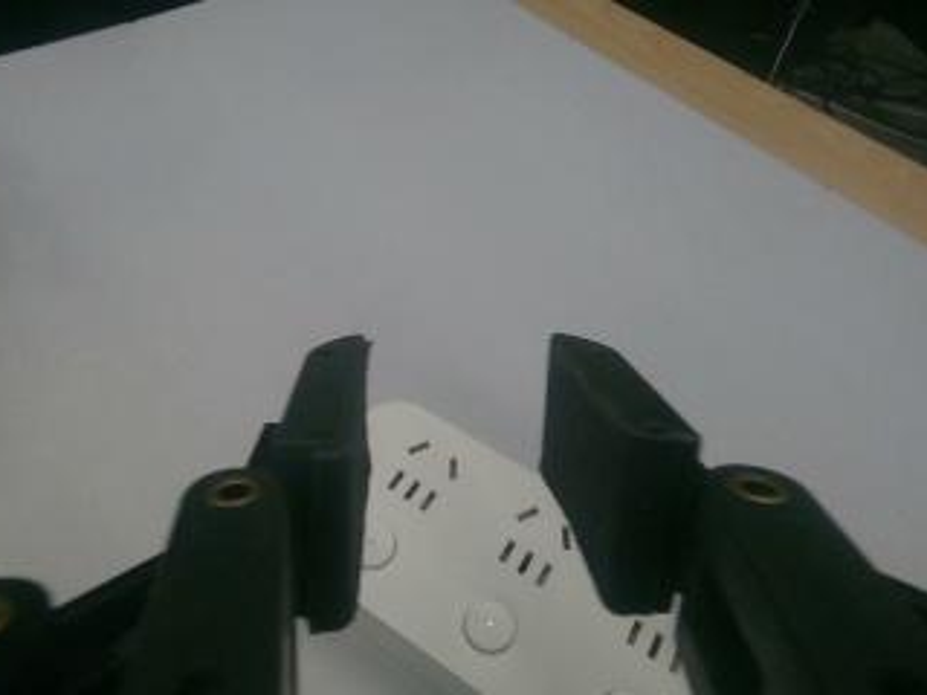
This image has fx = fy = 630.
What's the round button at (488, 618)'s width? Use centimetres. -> 1.4 centimetres.
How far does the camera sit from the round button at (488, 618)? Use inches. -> 7.2 inches.
